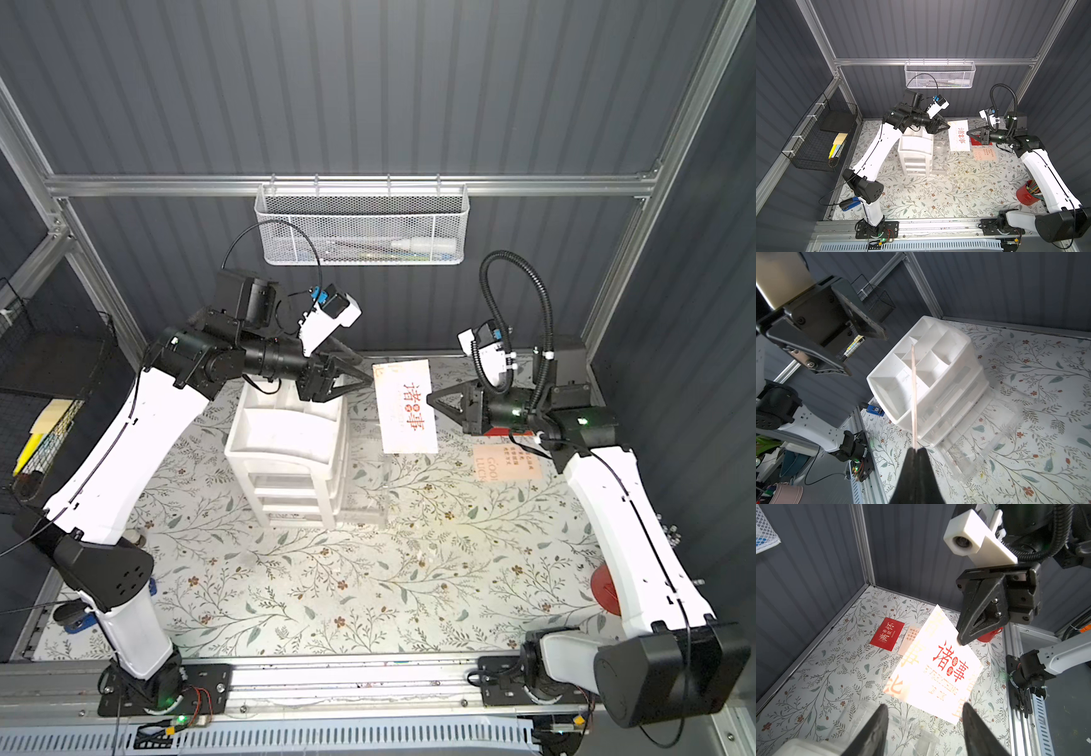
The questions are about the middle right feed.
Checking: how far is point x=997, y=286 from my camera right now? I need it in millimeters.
Estimated at 498 millimeters.
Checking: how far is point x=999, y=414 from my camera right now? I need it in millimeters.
Estimated at 408 millimeters.
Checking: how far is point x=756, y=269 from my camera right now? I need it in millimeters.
Estimated at 120 millimeters.
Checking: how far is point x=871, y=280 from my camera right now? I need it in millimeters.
Estimated at 642 millimeters.
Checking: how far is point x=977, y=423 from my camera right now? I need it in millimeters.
Estimated at 427 millimeters.
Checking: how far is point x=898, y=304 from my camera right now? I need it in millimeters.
Estimated at 758 millimeters.
